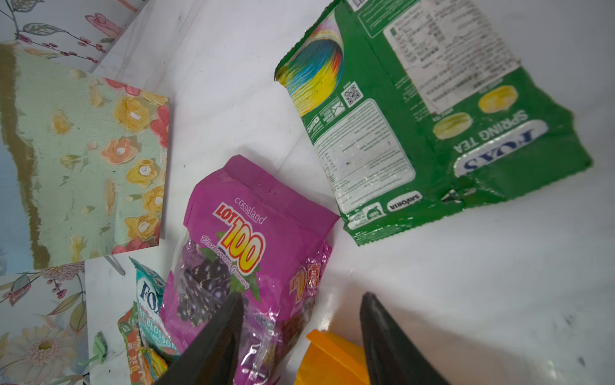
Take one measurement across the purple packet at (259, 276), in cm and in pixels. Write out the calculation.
Real size ~ 13.5 cm
Opposite edges: (176, 251), (316, 294)
Size in pixels = sqrt((316 - 176)**2 + (294 - 251)**2) = 146 px
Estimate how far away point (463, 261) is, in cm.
13.8
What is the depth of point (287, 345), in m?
0.164
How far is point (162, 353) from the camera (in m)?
0.269
